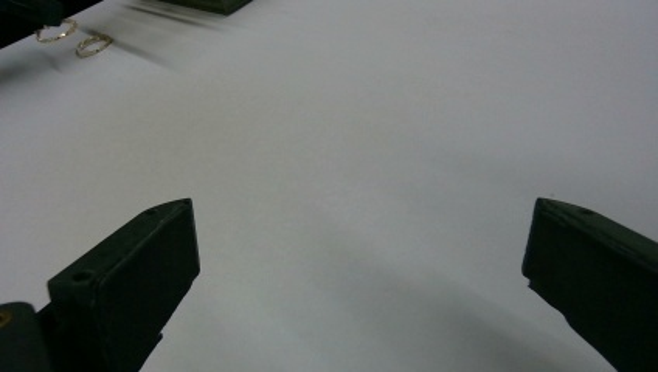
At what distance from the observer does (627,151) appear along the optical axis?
150mm

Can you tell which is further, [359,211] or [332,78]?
[332,78]

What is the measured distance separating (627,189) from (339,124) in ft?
0.461

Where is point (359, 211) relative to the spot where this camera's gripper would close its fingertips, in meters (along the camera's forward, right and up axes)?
(0.049, 0.006, -0.006)

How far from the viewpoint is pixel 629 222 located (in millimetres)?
130

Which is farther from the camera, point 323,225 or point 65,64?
point 65,64

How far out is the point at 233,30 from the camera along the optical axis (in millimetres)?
337

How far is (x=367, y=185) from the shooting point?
0.170 meters

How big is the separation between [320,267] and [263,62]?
0.647 ft

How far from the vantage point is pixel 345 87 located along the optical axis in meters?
0.230

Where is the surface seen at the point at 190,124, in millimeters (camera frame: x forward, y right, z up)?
(242, -99, 44)

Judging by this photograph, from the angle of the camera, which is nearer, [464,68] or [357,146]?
[357,146]

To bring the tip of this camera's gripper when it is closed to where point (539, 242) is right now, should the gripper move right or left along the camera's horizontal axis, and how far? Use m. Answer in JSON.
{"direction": "right", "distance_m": 0.043}

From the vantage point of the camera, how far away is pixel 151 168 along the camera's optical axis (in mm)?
219

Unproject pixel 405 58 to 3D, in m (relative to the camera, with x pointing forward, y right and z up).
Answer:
(0.237, 0.054, 0.090)

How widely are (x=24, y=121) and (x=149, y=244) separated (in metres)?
0.347

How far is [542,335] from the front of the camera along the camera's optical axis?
11.2cm

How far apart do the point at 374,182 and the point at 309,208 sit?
0.035 meters

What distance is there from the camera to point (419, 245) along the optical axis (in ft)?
0.469

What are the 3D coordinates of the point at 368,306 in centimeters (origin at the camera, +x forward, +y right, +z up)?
(13.1, 1.6, -4.7)

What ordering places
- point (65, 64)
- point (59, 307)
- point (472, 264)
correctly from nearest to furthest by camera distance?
1. point (59, 307)
2. point (472, 264)
3. point (65, 64)

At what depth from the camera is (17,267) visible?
7.39 inches

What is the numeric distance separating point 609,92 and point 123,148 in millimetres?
303

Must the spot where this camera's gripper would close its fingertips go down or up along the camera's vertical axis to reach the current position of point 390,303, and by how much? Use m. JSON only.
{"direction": "down", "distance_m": 0.039}

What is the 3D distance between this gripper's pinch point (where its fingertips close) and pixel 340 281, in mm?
44

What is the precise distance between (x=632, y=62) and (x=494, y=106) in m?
0.079

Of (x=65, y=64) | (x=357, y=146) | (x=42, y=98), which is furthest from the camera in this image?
(x=65, y=64)
